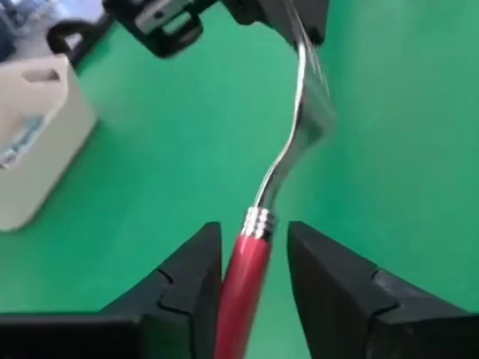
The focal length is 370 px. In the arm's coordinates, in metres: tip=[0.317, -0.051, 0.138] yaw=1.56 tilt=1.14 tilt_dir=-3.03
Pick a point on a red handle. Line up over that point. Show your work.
Red handle: pixel (241, 280)
Spot straight below the gripper: (255, 239)
Error right in the picture ≈ -0.004 m
Error up in the picture ≈ -0.014 m
Picture right, in the arm's axes = (cos(yaw), sin(yaw)) = (cos(1.56), sin(1.56)) = (0.011, 1.000)
Picture up, in the arm's axes = (-sin(yaw), cos(yaw)) = (-1.000, 0.011)
Move = error right × picture right + error up × picture up = -0.004 × (0.011, 1.000) + (-0.014) × (-1.000, 0.011) = (0.014, -0.004) m
Goal = tip + move = (0.317, -0.051) + (0.014, -0.004) = (0.331, -0.055) m
Distance to move = √(0.014² + (-0.004)²) = 0.015 m
Lined up to begin with (within 0.02 m)? 0.015 < 0.02, so yes
